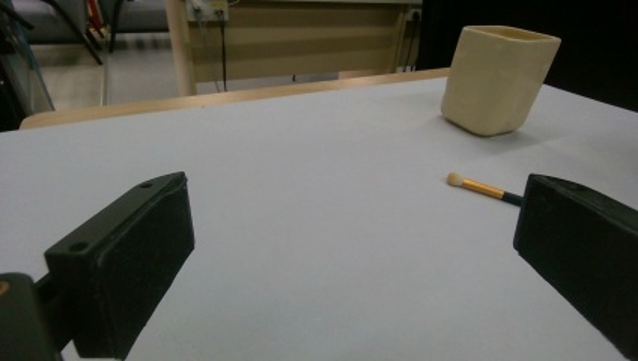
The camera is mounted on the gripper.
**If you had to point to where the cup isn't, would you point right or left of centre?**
left

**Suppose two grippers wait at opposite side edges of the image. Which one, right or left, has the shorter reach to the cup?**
right

